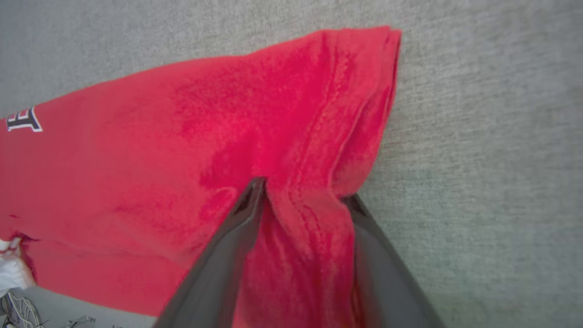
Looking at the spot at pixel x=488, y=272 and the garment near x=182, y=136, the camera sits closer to the spot at pixel x=488, y=272.
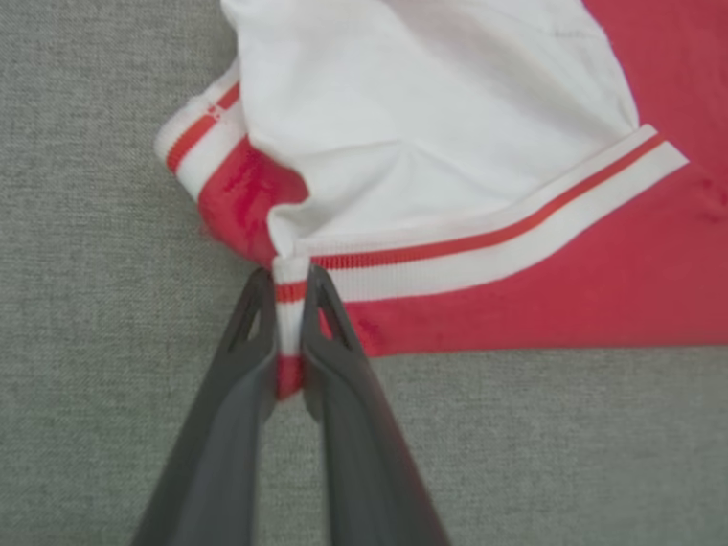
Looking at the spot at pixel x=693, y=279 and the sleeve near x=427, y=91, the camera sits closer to the sleeve near x=427, y=91.
